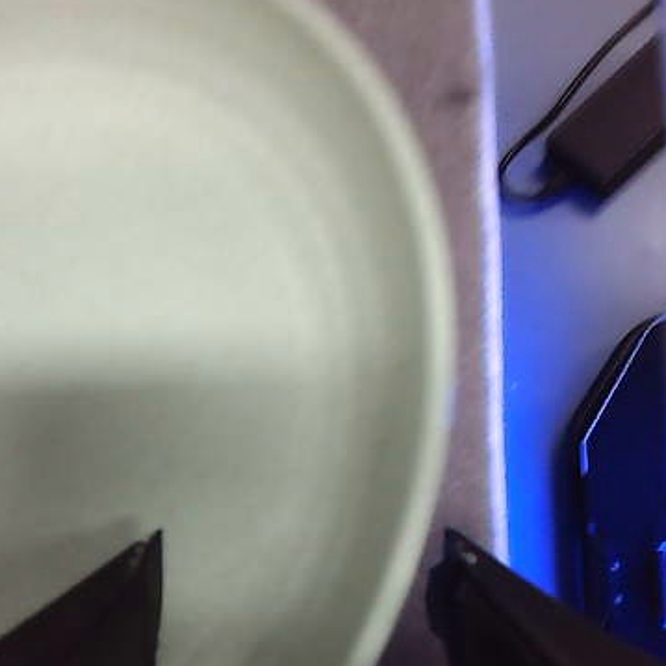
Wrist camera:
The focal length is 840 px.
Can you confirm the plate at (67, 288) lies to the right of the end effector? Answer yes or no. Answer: No
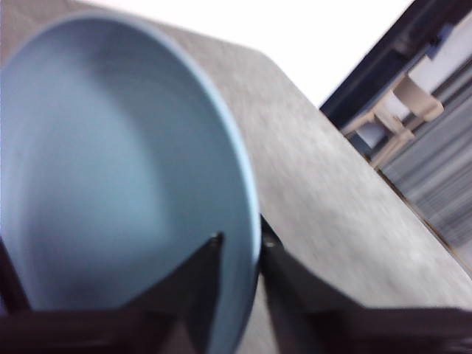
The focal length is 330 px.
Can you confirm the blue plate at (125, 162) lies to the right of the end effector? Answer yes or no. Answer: No
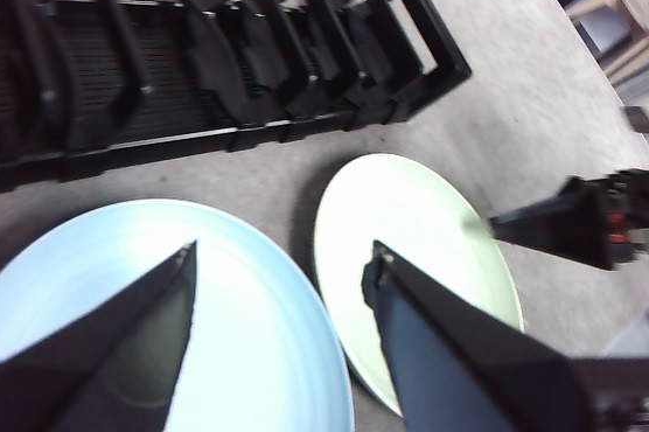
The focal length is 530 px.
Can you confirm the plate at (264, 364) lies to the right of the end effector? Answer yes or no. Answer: No
